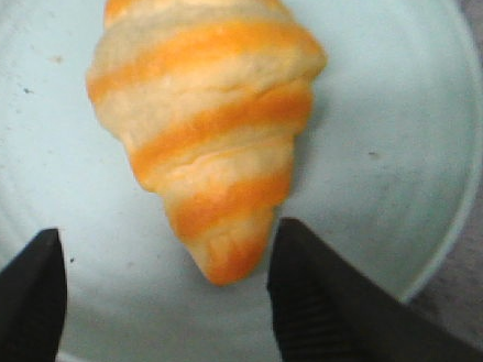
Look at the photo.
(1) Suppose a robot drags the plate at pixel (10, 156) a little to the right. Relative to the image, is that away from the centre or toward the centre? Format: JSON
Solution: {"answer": "toward the centre"}
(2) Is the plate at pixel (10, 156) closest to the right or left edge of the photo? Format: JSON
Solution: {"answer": "left"}
